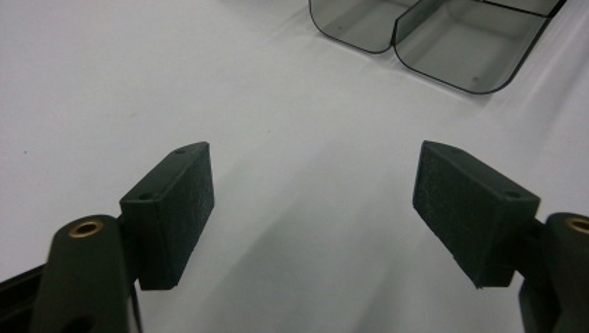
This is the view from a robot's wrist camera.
Operator: How far away does point <159, 178> sit from the point where this was shot?
(A) 7.8 centimeters (B) 3.8 centimeters
Robot: (A) 7.8 centimeters
Operator: So how far away from us is point <539, 24> in this picture?
(A) 11.5 centimeters (B) 22.7 centimeters
Robot: (A) 11.5 centimeters
Operator: Has point <439, 78> got more than 40 centimeters of space between it and the camera?
(A) Yes (B) No
Robot: (B) No
